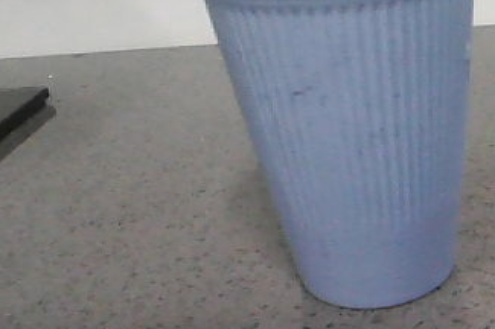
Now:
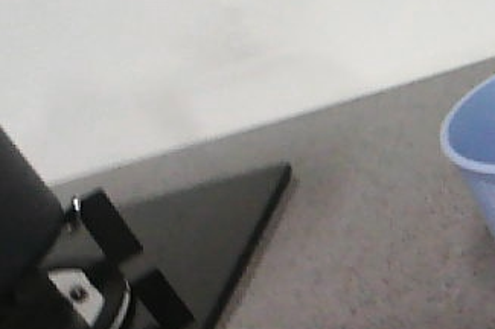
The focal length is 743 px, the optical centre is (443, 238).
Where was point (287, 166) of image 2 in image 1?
[44, 91]
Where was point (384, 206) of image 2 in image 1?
[147, 141]
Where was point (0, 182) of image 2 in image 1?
out of view
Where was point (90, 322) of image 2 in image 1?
out of view
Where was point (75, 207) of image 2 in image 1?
out of view
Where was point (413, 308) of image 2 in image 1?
[147, 231]
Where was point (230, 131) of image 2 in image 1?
out of view
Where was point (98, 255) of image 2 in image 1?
out of view
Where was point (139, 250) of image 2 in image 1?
out of view
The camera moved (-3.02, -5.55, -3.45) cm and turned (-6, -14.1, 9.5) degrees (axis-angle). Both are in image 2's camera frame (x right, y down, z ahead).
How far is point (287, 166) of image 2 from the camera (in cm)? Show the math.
Same point in image 1: (44, 91)
Lens distortion: small
Without the rotation = (44, 91) rotated by (6, 14.1, -9.5) degrees = (227, 76)
Parallax in y = 76 - 166 = -90 px
Pixels from centre = 76 - 238 = -162 px
Depth = (focal length * move down - pixels from centre * move ahead) / parallax = (743 * (-5.55) - (-162) * (-3.45)) / (-90) = (-4123.65 - 558.9) / (-90) = -4682.55 / (-90) = 52.0 cm
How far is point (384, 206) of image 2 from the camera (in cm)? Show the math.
Same point in image 1: (147, 141)
Lens distortion: small
Without the rotation = (147, 141) rotated by (6, 14.1, -9.5) degrees = (323, 103)
Parallax in y = 103 - 206 = -103 px
Pixels from centre = 103 - 238 = -135 px
Depth = (focal length * move down - pixels from centre * move ahead) / parallax = (743 * (-5.55) - (-135) * (-3.45)) / (-103) = (-4123.65 - 465.75) / (-103) = -4589.4 / (-103) = 44.6 cm
